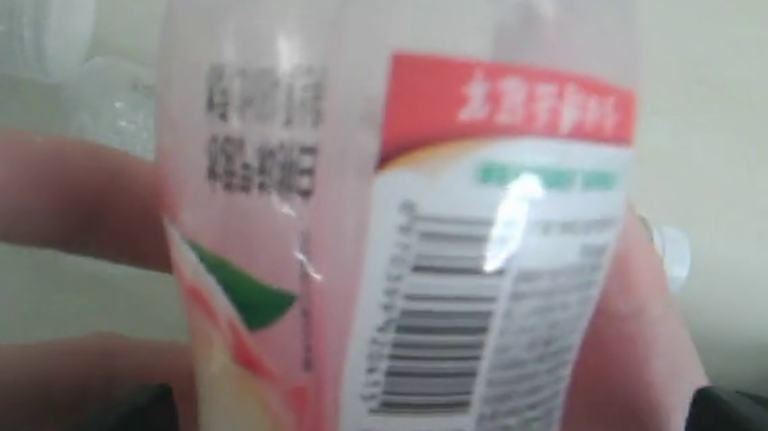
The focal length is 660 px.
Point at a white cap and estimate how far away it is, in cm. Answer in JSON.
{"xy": [671, 241], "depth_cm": 24.3}
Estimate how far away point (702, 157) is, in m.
0.29
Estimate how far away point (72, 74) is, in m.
0.23
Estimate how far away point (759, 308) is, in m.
0.30
